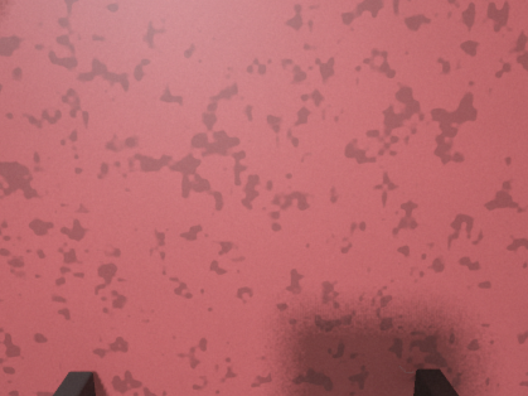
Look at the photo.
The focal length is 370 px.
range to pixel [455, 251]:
110 mm
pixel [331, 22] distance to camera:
96 mm
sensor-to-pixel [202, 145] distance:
100 mm
